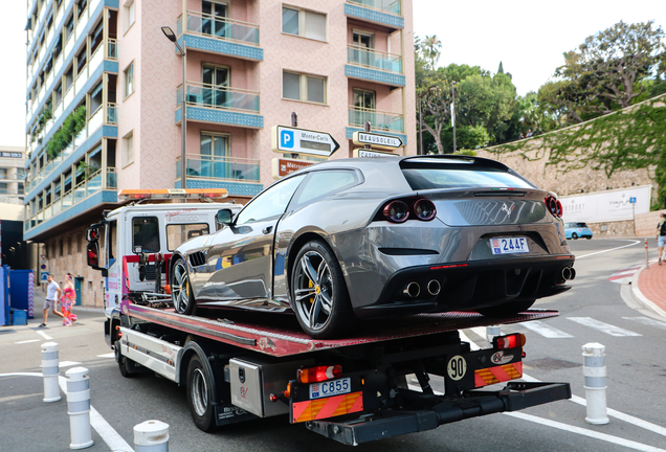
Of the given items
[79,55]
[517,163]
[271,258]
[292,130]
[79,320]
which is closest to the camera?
[271,258]

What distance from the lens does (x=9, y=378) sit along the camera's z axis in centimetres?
890

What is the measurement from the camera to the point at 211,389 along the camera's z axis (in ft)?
16.2

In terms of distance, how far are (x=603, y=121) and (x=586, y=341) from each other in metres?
38.0

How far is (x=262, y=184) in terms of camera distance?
77.0 feet

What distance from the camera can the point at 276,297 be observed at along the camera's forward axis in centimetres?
467

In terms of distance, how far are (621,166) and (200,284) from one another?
1638 inches

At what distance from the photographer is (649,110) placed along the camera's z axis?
3966 centimetres

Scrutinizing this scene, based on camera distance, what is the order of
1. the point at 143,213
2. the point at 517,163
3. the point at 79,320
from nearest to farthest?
the point at 143,213 < the point at 79,320 < the point at 517,163

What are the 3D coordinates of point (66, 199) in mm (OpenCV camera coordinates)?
(-14261, -1429, 30812)

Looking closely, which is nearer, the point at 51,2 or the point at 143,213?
the point at 143,213

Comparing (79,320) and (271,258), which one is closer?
(271,258)

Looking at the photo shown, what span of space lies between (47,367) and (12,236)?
181ft

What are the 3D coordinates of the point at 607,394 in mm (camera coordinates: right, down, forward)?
(2991, 1840, 6266)

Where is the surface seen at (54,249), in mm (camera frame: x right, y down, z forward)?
(-19661, 1666, 40719)

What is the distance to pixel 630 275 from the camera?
17.5 m

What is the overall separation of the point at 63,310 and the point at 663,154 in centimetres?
3731

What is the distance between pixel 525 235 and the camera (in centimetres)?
401

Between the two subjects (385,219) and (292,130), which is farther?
(292,130)

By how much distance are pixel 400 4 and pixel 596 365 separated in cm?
2575

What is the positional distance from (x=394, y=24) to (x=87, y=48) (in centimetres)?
1535

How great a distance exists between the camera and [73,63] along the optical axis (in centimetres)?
3247

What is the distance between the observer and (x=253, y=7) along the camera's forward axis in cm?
2436
